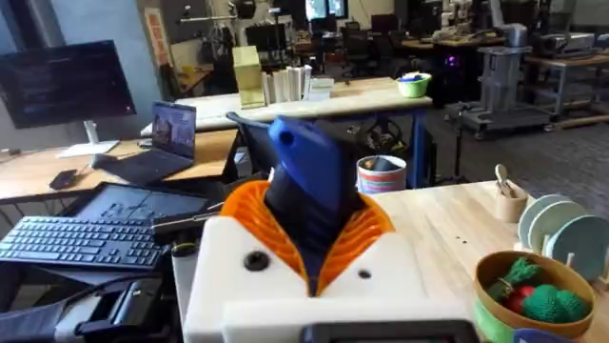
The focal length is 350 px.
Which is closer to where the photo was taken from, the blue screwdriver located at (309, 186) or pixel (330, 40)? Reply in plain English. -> The nearer to the camera, of the blue screwdriver located at (309, 186) and pixel (330, 40), is the blue screwdriver located at (309, 186).
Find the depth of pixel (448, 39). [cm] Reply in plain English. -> The camera is separated from pixel (448, 39) by 455.5cm.
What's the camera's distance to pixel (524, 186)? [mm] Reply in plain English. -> The camera sees pixel (524, 186) at a depth of 2599mm.
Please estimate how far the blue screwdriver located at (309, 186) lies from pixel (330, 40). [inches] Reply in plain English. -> A string stretched from the blue screwdriver located at (309, 186) to pixel (330, 40) would measure 226.3in.
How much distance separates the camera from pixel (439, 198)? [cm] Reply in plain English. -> The estimated depth of pixel (439, 198) from the camera is 87.6cm.
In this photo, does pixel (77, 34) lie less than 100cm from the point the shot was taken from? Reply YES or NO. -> NO
